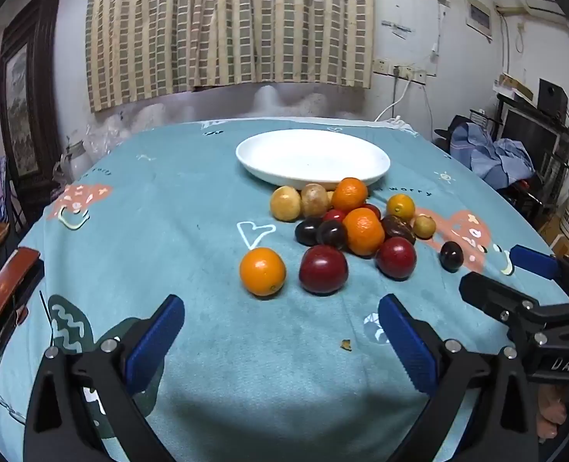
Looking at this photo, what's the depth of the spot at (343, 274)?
The depth is 18.2 centimetres.

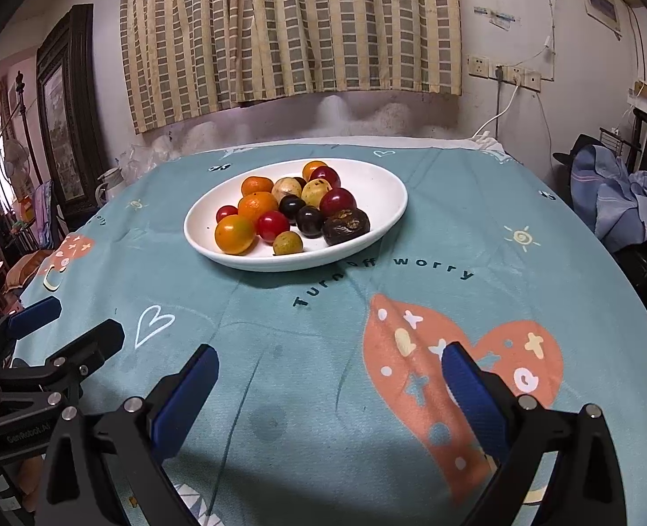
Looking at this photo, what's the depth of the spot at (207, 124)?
The depth is 105.4 centimetres.

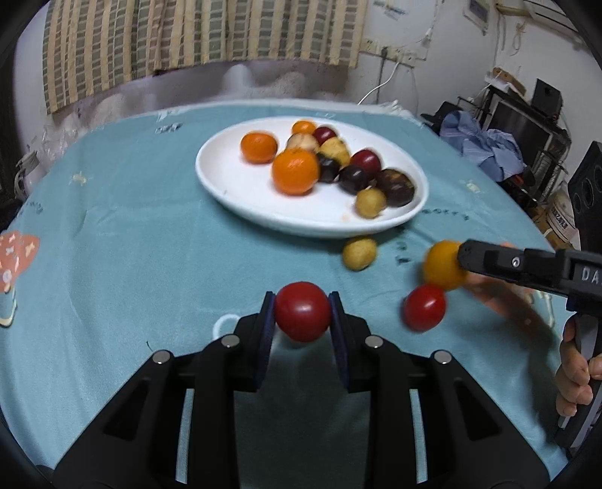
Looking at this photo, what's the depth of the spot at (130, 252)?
The depth is 15.6 centimetres.

